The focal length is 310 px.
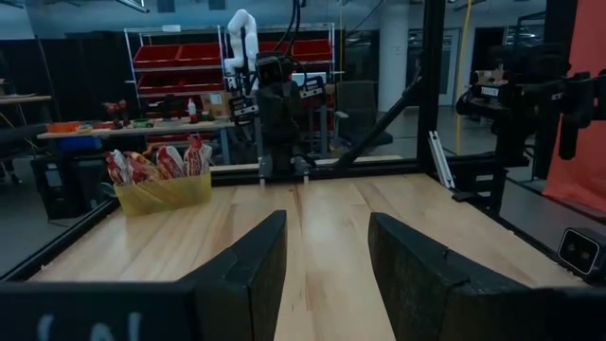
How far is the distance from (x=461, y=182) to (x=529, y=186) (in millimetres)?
3070

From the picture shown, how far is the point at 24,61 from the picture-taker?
12.063 feet

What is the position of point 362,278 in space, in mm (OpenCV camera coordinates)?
(73, 135, 394)

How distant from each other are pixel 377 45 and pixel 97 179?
4.438 m

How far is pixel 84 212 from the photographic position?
2.775m

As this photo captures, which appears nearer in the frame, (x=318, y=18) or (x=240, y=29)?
(x=240, y=29)

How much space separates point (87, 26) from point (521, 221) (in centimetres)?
558.4

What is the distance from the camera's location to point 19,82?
144.12 inches

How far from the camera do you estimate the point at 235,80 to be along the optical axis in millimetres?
2789

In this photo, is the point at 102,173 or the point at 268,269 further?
the point at 102,173

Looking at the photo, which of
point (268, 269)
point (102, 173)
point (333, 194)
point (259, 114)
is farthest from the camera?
point (102, 173)

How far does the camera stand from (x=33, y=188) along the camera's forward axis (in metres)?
3.427

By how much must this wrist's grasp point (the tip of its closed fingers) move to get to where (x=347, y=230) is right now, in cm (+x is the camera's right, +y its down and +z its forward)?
(6.2, 7.7, 40.9)

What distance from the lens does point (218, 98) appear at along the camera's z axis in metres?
3.184

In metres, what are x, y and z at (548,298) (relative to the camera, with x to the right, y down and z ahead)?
(0.031, 0.016, 0.039)

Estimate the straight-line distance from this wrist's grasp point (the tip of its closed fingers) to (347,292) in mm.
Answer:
292

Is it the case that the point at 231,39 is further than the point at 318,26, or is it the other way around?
the point at 318,26

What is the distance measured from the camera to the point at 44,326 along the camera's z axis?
35mm

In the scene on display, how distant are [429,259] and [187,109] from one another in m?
3.528

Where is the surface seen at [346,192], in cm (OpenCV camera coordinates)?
(9.1, 4.2, 68.2)

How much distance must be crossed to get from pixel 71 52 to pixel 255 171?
4.424 meters

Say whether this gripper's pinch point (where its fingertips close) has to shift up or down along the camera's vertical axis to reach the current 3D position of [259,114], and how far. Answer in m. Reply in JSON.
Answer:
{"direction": "up", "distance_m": 0.133}

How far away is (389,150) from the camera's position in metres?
3.900

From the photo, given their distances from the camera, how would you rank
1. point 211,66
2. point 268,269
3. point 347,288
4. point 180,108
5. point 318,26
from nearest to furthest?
point 268,269
point 347,288
point 180,108
point 211,66
point 318,26

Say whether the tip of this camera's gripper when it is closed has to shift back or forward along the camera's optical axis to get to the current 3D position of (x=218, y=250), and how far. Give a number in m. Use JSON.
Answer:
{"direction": "forward", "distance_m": 0.364}

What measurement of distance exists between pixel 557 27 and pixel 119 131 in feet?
12.914

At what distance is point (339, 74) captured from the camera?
5.017 m
